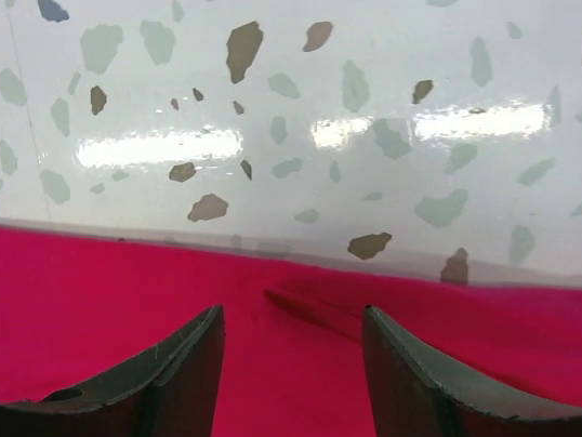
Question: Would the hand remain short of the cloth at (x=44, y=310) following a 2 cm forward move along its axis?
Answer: yes

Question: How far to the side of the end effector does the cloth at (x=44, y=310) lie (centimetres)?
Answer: Roughly 13.3 cm left for the cloth at (x=44, y=310).

